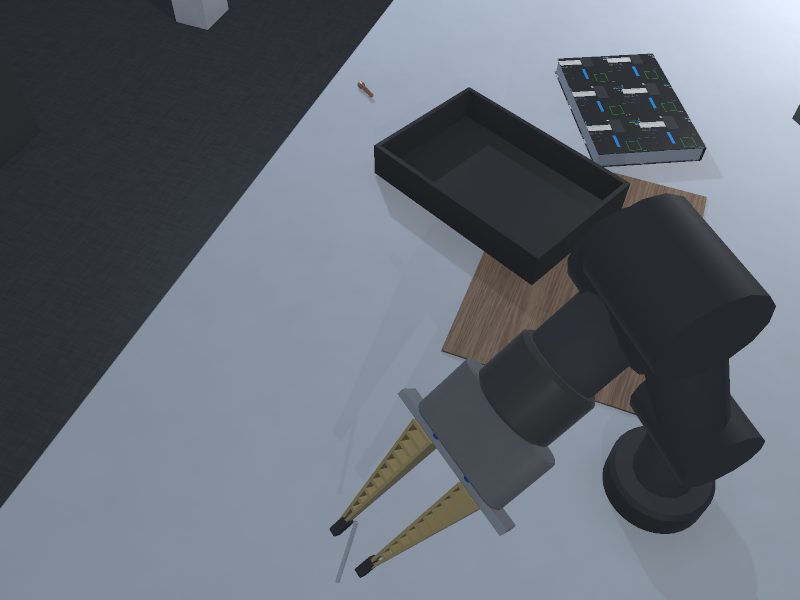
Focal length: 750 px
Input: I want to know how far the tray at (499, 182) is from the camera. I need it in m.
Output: 0.922
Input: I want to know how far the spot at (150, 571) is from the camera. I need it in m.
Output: 0.626
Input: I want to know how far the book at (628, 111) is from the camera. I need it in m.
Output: 0.988
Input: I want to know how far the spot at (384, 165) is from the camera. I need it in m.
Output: 0.907
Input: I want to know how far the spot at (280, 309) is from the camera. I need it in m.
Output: 0.800
